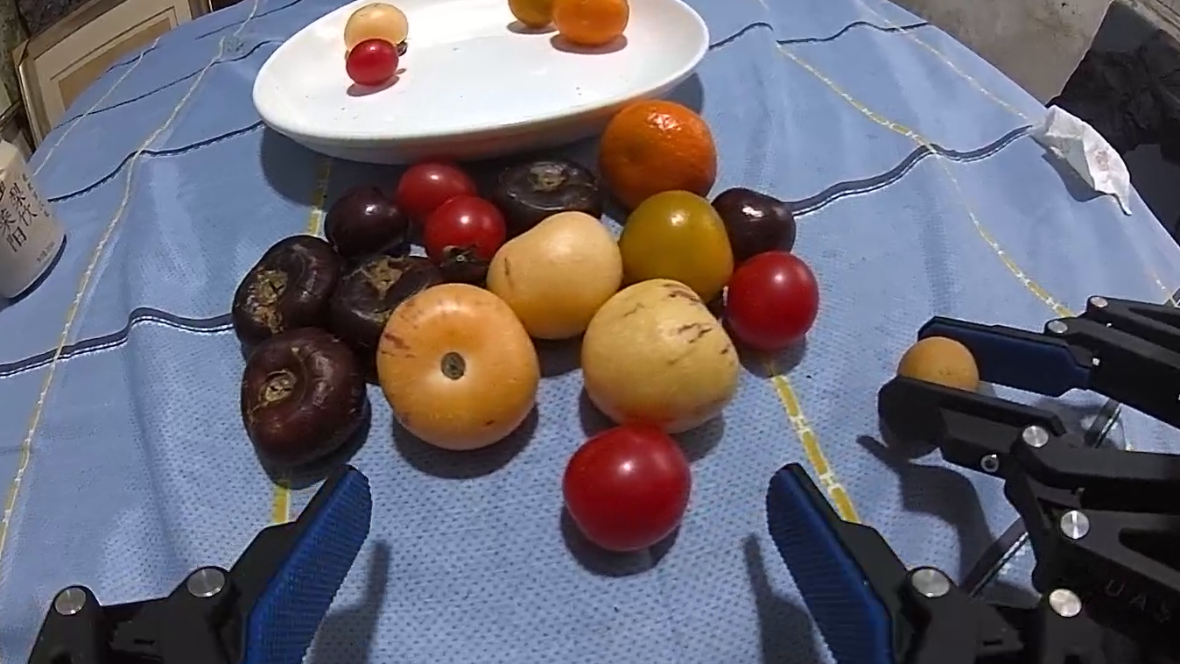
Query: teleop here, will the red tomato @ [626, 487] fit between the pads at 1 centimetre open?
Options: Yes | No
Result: No
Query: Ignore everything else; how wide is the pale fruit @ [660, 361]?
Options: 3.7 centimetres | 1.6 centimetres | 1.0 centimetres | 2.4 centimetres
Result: 3.7 centimetres
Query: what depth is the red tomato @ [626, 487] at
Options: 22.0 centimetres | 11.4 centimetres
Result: 11.4 centimetres
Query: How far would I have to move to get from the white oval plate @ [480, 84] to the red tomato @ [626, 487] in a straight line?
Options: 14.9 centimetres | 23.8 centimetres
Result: 23.8 centimetres
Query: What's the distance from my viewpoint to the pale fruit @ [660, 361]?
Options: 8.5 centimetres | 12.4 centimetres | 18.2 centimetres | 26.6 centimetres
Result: 12.4 centimetres
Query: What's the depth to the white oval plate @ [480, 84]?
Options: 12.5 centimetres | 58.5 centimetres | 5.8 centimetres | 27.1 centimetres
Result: 27.1 centimetres
